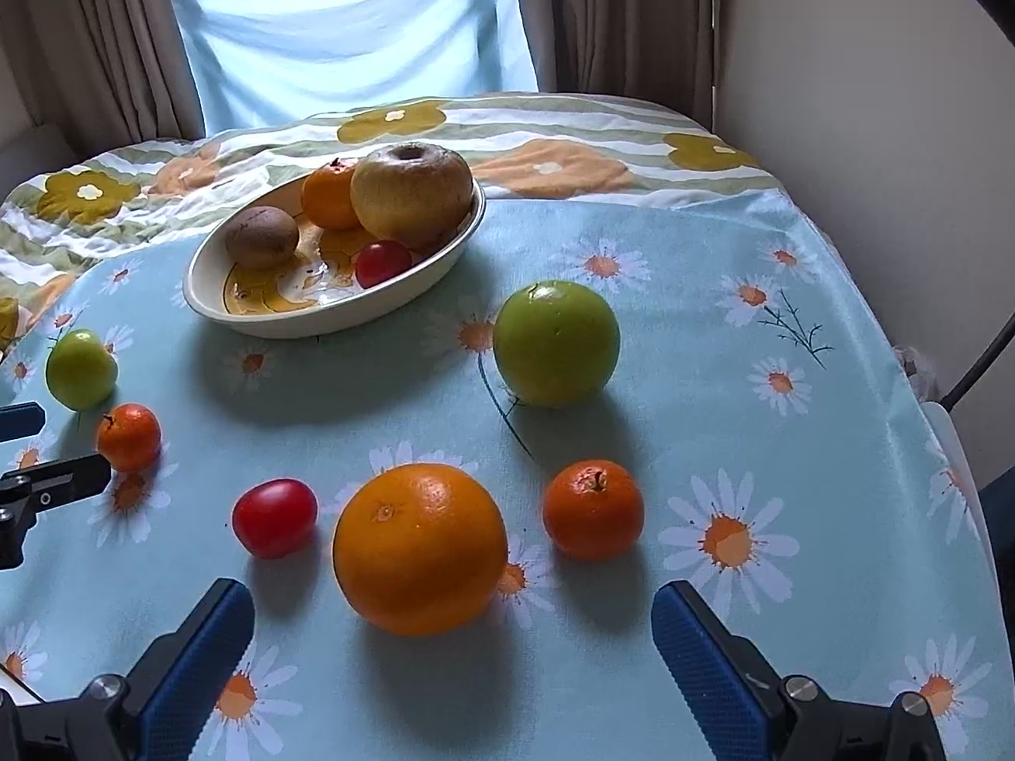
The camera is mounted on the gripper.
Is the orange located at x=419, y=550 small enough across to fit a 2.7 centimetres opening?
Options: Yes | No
No
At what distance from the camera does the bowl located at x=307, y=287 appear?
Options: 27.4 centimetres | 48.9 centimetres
27.4 centimetres
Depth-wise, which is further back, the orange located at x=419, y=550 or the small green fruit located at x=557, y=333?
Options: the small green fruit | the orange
the small green fruit
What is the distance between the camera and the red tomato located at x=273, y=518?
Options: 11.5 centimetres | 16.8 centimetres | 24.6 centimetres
16.8 centimetres
